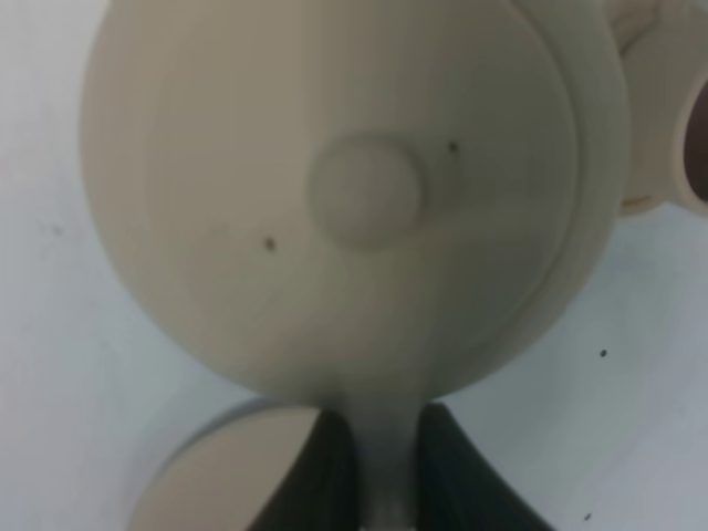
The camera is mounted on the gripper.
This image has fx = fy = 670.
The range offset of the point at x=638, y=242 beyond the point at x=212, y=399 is 3 cm.
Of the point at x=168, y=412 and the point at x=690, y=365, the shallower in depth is the point at x=168, y=412.
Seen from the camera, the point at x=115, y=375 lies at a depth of 20 cm.
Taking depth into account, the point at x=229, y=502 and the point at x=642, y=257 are 17 cm apart.
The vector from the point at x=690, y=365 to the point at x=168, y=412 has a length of 21 cm.
